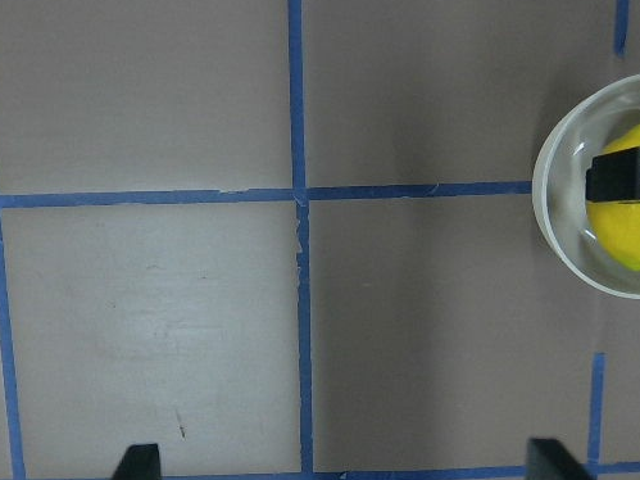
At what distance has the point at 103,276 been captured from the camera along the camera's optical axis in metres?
0.464

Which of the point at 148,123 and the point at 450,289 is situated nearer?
the point at 148,123

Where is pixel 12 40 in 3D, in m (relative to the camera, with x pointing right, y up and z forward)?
(-0.228, 0.148, 0.431)

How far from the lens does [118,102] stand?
17.43 inches

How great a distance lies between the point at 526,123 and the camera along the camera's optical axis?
1.514 feet

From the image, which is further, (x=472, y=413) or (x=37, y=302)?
(x=472, y=413)

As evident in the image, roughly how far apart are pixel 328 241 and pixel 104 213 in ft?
0.579

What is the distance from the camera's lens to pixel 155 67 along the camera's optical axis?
0.440 meters

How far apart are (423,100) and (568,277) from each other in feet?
0.599

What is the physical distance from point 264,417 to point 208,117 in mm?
247

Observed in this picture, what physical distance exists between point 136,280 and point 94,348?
6.7 centimetres

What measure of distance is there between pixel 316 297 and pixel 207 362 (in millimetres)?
104

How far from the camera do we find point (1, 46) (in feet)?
1.416

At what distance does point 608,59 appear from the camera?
45.7 centimetres

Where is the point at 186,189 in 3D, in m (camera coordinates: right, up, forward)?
(-0.103, 0.039, 0.456)

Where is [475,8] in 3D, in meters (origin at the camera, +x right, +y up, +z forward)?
(0.115, 0.171, 0.446)

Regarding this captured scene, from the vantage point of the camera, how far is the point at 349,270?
473 millimetres

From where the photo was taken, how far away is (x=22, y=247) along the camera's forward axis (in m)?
0.457

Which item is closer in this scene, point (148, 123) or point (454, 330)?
point (148, 123)

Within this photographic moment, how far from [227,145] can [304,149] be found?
0.059m

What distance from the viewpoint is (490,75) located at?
454mm
